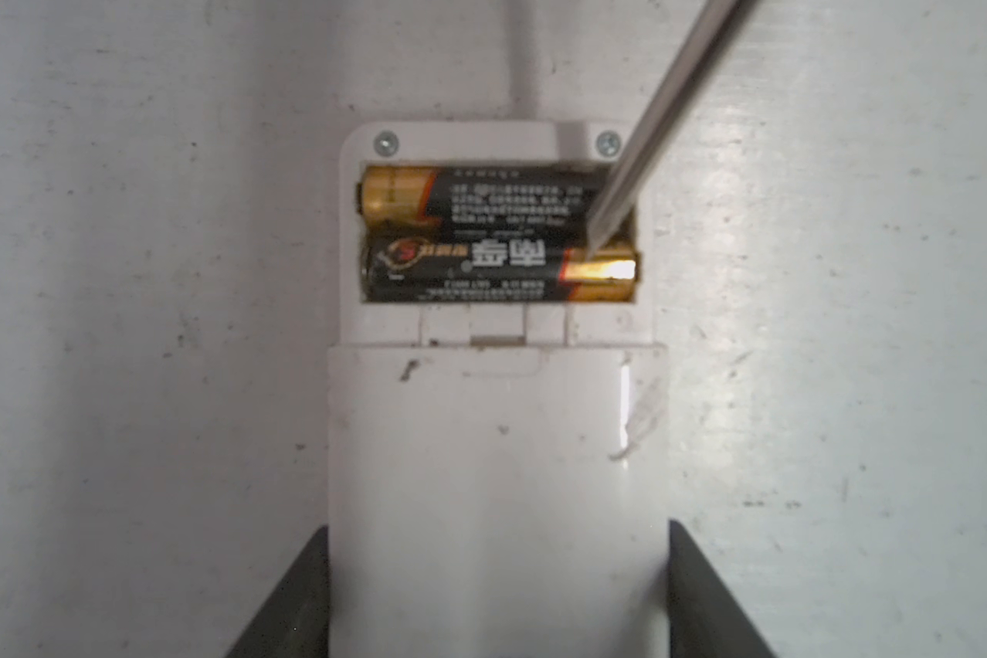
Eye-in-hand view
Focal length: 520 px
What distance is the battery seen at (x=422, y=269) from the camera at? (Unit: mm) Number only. 77
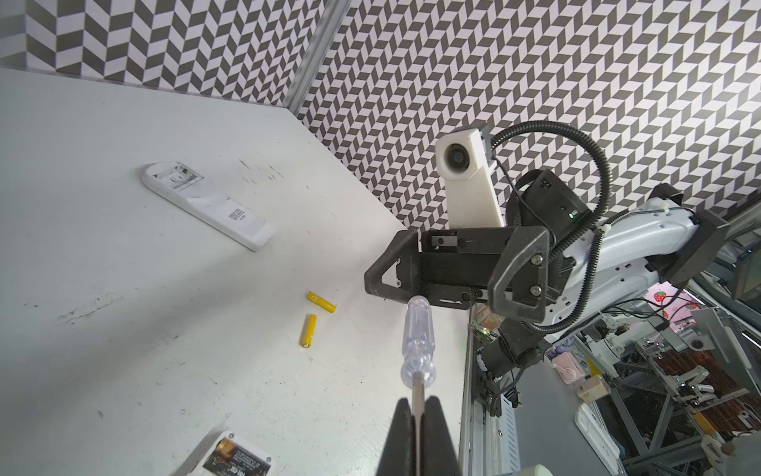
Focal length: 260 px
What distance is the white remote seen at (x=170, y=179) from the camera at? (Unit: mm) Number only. 328
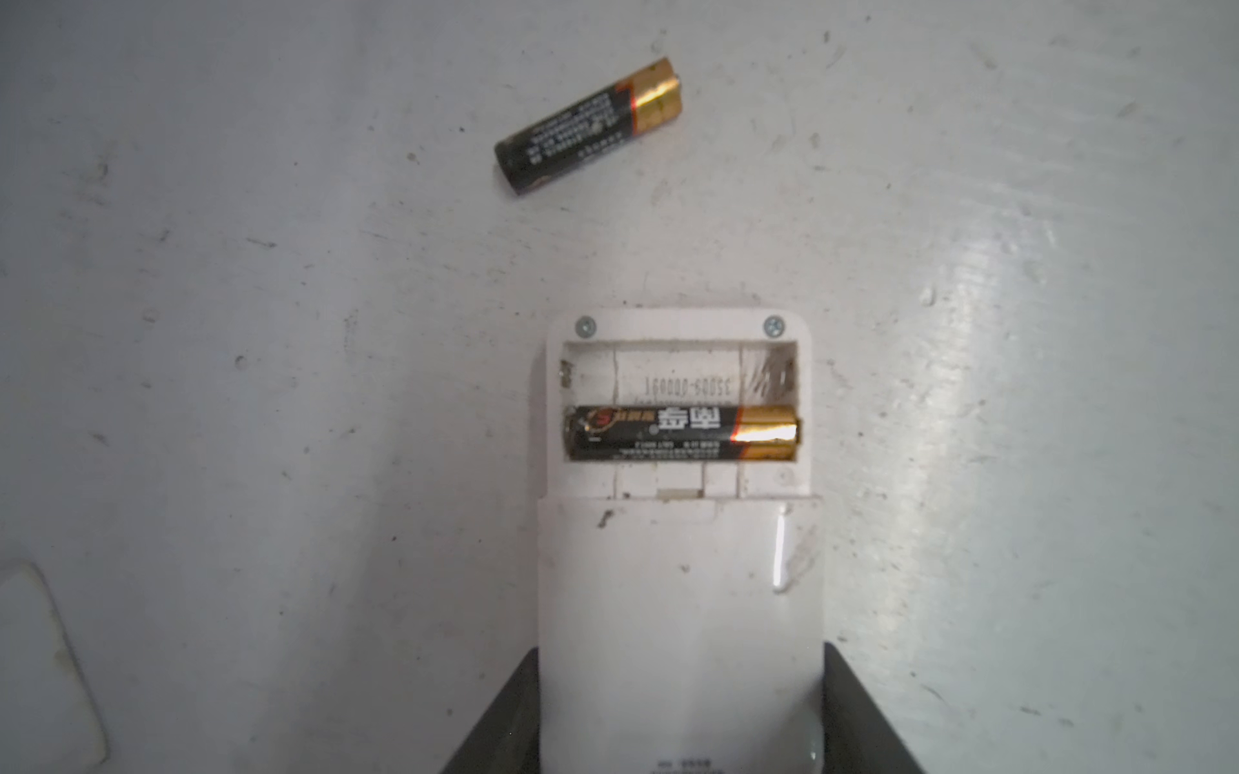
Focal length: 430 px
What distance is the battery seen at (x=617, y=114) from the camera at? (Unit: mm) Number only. 97
